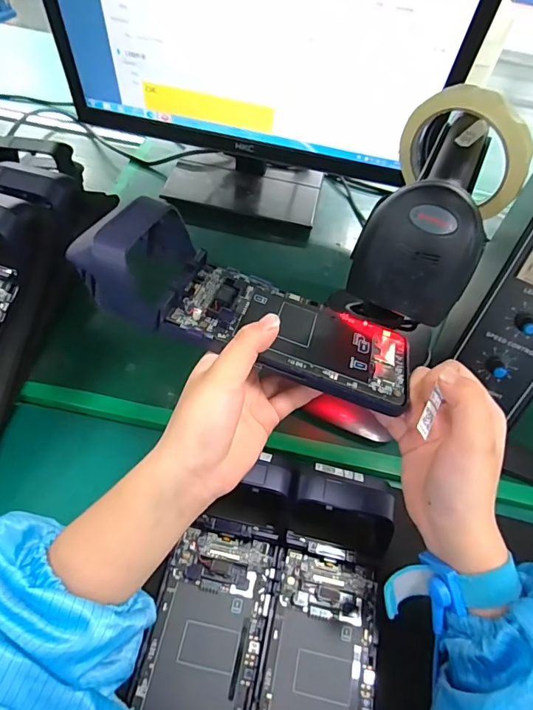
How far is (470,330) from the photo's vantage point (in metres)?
0.357

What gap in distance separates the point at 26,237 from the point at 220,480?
26.6 cm

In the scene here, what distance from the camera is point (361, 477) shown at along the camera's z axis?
0.362 metres

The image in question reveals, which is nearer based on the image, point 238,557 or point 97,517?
point 97,517

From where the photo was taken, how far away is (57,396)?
1.412ft

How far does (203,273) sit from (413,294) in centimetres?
14.3

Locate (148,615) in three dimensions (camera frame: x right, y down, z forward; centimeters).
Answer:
(-7.2, 15.7, 27.3)

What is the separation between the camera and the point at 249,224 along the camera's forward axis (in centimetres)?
64.8

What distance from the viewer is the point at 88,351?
455 mm

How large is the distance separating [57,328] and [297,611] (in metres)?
0.341

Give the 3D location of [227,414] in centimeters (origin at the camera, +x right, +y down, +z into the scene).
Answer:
(-2.2, 3.3, 25.1)

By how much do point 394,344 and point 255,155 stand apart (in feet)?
1.205

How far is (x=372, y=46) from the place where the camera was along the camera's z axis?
0.444 meters

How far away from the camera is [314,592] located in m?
0.339

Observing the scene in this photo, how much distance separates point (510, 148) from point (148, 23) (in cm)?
38.4

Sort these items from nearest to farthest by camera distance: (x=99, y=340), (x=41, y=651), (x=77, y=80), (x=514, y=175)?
(x=41, y=651) → (x=514, y=175) → (x=99, y=340) → (x=77, y=80)

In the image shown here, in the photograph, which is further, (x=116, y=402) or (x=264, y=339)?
(x=116, y=402)

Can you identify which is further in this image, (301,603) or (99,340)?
(99,340)

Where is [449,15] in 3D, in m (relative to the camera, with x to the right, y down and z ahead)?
(0.164, -0.306, 0.406)

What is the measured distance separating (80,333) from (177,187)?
0.889 ft

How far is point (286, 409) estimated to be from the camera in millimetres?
296

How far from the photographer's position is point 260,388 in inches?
11.81

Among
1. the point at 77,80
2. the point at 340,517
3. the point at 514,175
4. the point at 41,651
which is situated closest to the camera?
the point at 41,651
